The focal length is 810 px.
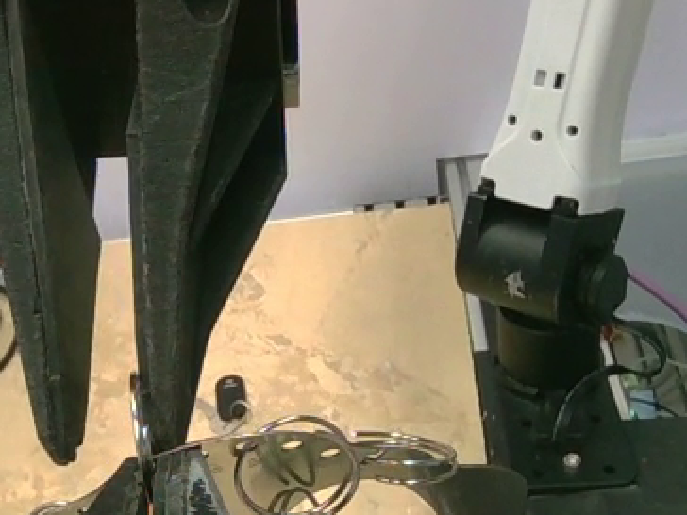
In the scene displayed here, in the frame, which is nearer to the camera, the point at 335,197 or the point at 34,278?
the point at 34,278

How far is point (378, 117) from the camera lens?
0.781 meters

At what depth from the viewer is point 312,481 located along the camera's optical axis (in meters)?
0.152

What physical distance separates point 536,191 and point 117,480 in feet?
1.233

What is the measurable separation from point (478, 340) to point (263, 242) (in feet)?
0.790

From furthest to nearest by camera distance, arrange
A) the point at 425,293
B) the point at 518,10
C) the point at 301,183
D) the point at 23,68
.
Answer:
the point at 301,183 → the point at 518,10 → the point at 425,293 → the point at 23,68

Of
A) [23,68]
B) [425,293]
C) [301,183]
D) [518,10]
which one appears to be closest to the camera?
[23,68]

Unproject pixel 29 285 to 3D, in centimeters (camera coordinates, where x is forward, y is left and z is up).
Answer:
(13.0, 5.3, -0.4)

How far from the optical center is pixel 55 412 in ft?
0.436

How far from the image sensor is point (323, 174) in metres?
0.817

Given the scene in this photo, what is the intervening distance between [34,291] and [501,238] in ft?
1.223

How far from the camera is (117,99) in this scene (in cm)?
15.6

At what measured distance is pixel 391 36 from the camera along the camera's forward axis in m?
0.738

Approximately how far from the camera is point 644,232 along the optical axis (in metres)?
0.687

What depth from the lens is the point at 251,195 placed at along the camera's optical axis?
173 mm

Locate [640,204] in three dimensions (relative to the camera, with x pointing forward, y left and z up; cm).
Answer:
(71.9, -23.9, 4.1)

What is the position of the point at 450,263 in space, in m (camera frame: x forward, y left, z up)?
(0.701, -0.085, -0.006)

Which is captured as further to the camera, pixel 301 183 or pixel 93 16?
pixel 301 183

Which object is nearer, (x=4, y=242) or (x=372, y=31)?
(x=4, y=242)

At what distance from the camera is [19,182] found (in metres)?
0.128

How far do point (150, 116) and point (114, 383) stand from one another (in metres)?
0.537

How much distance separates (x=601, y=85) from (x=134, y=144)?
0.354 meters

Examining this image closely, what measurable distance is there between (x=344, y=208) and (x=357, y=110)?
0.105m
